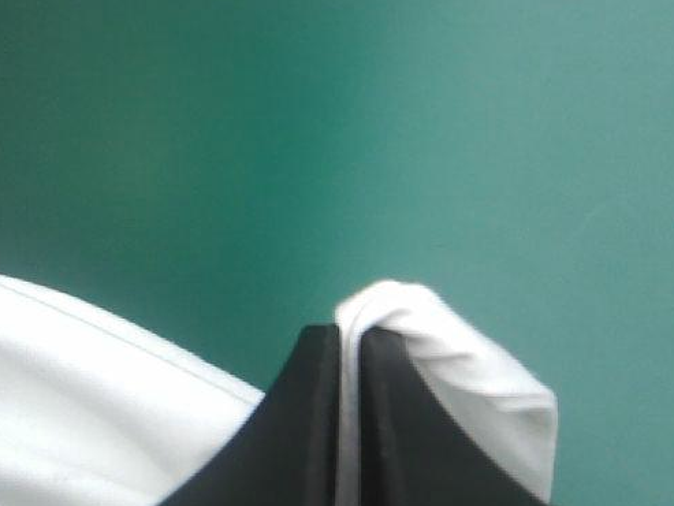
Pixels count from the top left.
Measured in 3D, the distance from the surface at (610, 122) to the surface at (362, 413) is 348mm.
Looking through the camera, the surface at (602, 382) is about 346mm away.
In the real scene, the surface at (264, 70) and the surface at (453, 92) are separated by 128mm, point to point.
